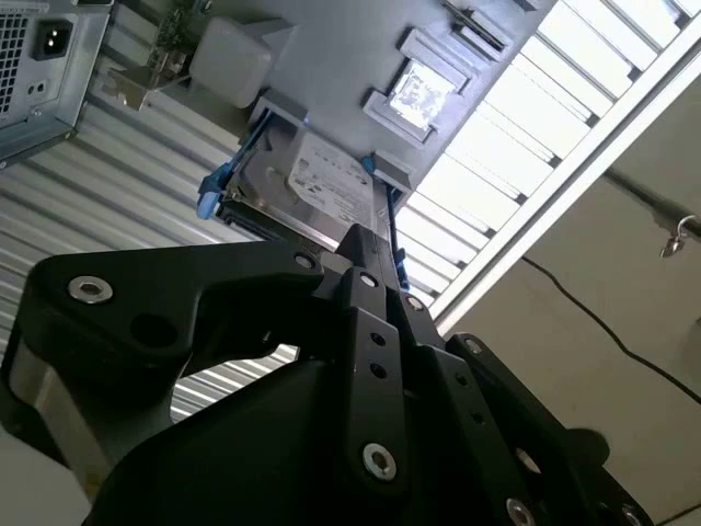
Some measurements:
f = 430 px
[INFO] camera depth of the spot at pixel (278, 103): 11.6 in
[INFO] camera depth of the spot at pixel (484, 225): 15.1 in
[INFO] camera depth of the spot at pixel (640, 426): 70.2 in
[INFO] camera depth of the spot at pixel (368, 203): 11.2 in
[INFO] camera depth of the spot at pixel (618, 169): 23.3 in
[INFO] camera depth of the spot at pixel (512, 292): 56.2 in
